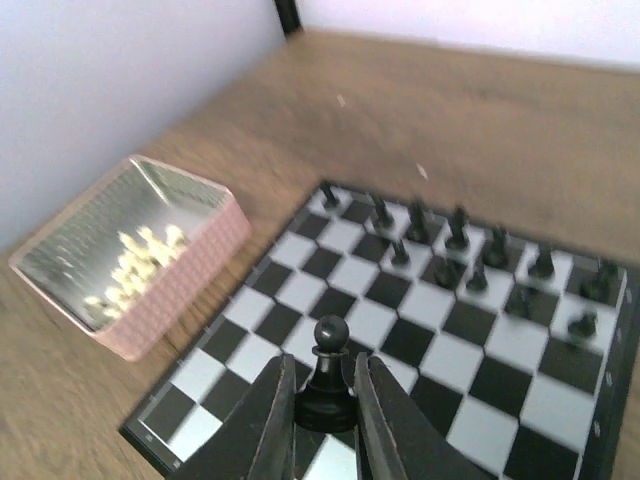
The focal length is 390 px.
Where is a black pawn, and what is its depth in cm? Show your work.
Position in the image: (401, 257)
Opposite edges: (400, 240), (400, 265)
Apparent span = 265 - 240 = 25 px
Physical span ≈ 2.1 cm
Distance from the camera = focal length × physical span / apparent span = 390 × 2.1 / 25 = 32.8 cm
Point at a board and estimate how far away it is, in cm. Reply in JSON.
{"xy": [527, 399], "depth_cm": 23.3}
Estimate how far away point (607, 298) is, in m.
0.260
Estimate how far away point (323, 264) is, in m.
0.332
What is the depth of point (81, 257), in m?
0.432
